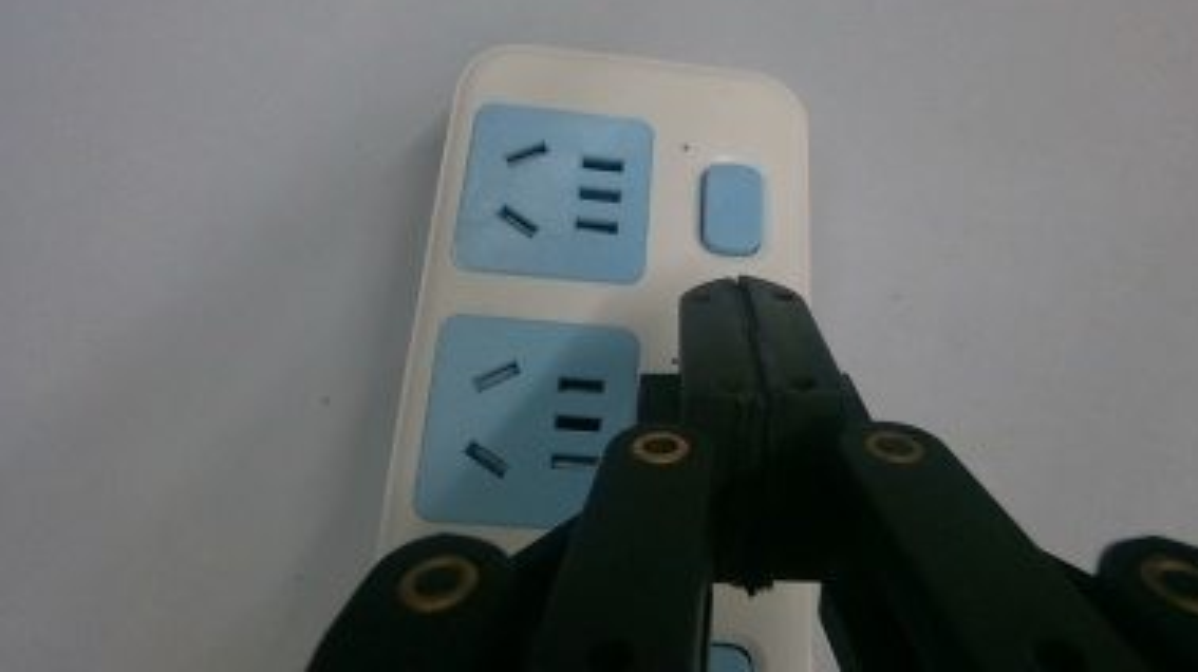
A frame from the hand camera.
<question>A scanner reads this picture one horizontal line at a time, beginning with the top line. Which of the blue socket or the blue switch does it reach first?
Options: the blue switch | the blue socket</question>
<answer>the blue switch</answer>
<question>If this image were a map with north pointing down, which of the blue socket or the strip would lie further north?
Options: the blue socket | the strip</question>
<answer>the blue socket</answer>
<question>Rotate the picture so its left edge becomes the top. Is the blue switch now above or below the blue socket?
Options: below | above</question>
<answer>below</answer>
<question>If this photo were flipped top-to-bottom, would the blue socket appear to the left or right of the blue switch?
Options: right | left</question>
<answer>left</answer>
